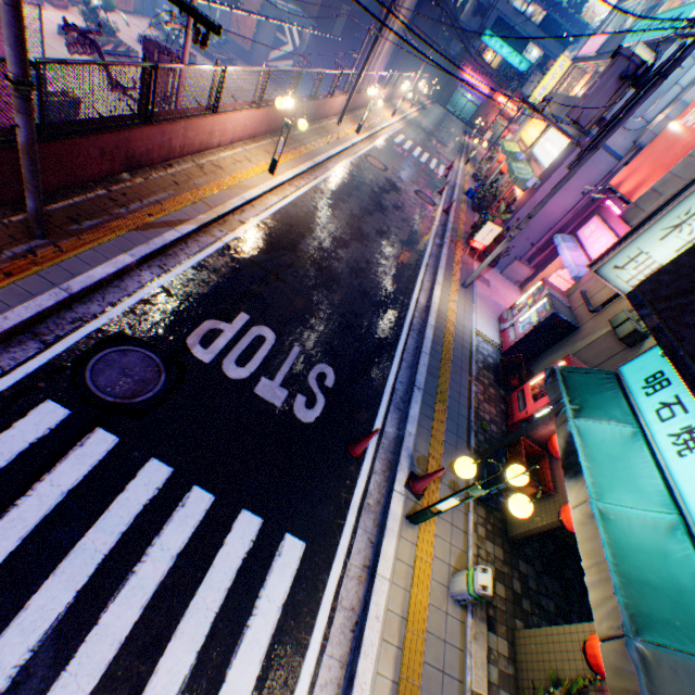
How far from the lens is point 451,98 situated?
5353cm

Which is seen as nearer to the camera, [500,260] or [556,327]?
[556,327]

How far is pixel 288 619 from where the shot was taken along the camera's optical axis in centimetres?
444

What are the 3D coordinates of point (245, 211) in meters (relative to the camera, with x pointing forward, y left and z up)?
(9.72, 2.84, 3.81)

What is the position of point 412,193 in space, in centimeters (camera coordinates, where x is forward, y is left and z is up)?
(1831, -340, 810)

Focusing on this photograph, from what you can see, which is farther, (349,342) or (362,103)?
(362,103)

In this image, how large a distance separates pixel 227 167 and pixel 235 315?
577cm

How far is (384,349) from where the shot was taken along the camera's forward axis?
351 inches

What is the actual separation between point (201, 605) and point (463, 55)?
66847 mm

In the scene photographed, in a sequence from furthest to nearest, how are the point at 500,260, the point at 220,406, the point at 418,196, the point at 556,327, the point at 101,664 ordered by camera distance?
the point at 418,196, the point at 500,260, the point at 556,327, the point at 220,406, the point at 101,664

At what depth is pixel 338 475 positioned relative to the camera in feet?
19.8

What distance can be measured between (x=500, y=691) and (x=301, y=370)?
19.1 feet

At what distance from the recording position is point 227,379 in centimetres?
616

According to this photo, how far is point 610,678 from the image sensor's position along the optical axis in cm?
306

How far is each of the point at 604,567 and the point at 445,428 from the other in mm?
4296

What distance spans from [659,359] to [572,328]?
5453 mm

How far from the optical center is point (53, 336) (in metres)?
5.19

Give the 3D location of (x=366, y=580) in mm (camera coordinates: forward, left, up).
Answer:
(5172, -283, -3467)

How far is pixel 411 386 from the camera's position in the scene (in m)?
8.44

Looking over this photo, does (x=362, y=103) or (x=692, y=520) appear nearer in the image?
(x=692, y=520)

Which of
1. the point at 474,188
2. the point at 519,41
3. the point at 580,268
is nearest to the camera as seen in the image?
the point at 580,268

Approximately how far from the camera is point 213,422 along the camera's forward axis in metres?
5.55

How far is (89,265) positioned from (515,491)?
8654 millimetres
